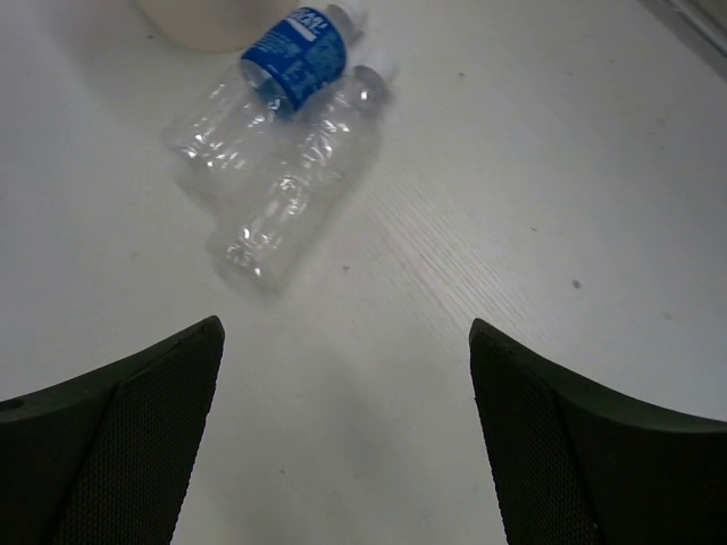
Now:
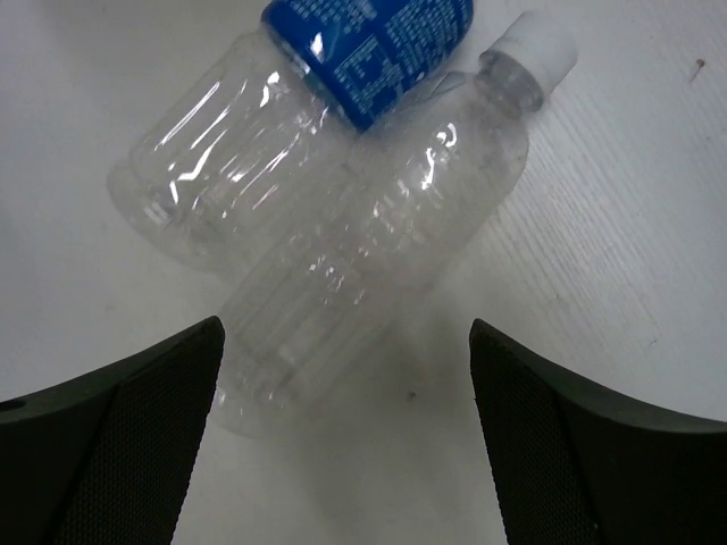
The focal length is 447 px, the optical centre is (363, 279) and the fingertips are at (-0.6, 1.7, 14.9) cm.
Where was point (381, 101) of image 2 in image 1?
[306, 92]
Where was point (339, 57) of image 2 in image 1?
[284, 68]
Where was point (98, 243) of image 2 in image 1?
[125, 212]
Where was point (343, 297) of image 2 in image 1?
[293, 212]
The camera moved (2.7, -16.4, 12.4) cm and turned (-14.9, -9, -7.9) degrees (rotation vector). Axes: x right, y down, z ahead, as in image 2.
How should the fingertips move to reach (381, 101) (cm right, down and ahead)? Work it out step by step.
Same point in image 1: (306, 92)
Lens distortion: small
Without the rotation = (306, 92) rotated by (14.9, 9, 7.9) degrees = (413, -66)
Shift in y = -66 − 101 = -167 px
Pixels from centre = -66 − 279 = -345 px
Depth = (focal length × move down − pixels from centre × move ahead) ÷ shift = (447 × (-16.4) − (-345) × 12.4) ÷ (-167) = (-7330.8 − (-4278)) ÷ (-167) = -3052.8 ÷ (-167) = 18.3 cm
Right of the camera = (x − centre x) × depth ÷ focal length = (381 − 363) × 18.3 ÷ 447 = 0.7 cm
Down from the camera = (y − centre y) × depth ÷ focal length = (101 − 279) × 18.3 ÷ 447 = -7.3 cm
From the fingertips = (right, down, depth) − fingertips = (0.7, -7.3, 18.3) − (-0.6, 1.7, 14.9) = (1.3, -9.0, 3.4) cm
Between the fingers? no
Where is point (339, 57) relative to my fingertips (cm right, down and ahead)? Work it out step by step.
Same point in image 1: (284, 68)
Lens distortion: small
Without the rotation = (284, 68) rotated by (14.9, 9, 7.9) degrees = (391, -100)
Shift in y = -100 − 57 = -157 px
Pixels from centre = -100 − 279 = -379 px
Depth = (focal length × move down − pixels from centre × move ahead) ÷ shift = (447 × (-16.4) − (-379) × 12.4) ÷ (-157) = (-7330.8 − (-4699.6)) ÷ (-157) = -2631.2 ÷ (-157) = 16.8 cm
Right of the camera = (x − centre x) × depth ÷ focal length = (339 − 363) × 16.8 ÷ 447 = -0.9 cm
Down from the camera = (y − centre y) × depth ÷ focal length = (57 − 279) × 16.8 ÷ 447 = -8.3 cm
From the fingertips = (right, down, depth) − fingertips = (-0.9, -8.3, 16.8) − (-0.6, 1.7, 14.9) = (-0.3, -10.0, 1.9) cm
Between the fingers? no
